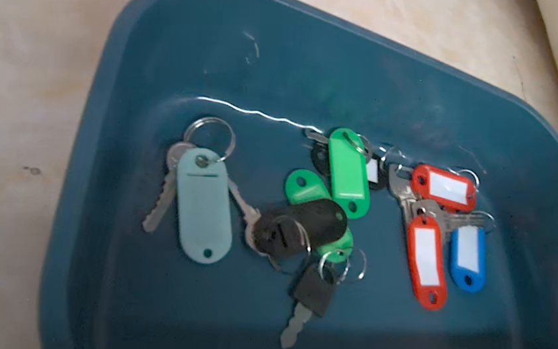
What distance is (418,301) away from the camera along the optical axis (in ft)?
0.757

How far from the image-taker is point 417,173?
26.3 cm

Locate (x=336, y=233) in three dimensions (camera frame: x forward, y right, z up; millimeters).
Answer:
(220, 31, -28)

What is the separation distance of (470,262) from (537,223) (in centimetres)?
4.5

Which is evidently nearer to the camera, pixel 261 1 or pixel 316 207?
pixel 261 1

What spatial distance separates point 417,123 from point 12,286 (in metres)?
0.201

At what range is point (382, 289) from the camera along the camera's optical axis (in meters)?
0.226

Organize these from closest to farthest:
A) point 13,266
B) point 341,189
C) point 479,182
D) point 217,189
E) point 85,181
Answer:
point 85,181 < point 13,266 < point 217,189 < point 341,189 < point 479,182

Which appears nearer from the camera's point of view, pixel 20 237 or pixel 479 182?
pixel 20 237

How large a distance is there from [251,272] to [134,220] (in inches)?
2.08

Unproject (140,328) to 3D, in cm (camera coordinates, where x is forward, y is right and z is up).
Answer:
(17.9, -5.0, -5.4)

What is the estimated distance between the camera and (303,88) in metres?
0.237

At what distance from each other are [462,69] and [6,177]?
12.11 inches

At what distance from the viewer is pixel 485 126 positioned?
0.248 m

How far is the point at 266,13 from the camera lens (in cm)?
20.2

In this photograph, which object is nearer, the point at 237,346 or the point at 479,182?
the point at 237,346

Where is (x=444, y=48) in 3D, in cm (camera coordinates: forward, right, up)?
(34.3, 13.7, 9.6)

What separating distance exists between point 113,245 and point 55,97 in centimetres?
6.7

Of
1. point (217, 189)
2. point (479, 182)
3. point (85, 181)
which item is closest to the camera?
point (85, 181)

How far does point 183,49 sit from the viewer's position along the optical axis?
20.6 centimetres

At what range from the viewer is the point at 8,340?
0.166m

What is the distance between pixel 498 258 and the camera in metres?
0.258

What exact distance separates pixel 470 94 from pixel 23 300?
0.720ft
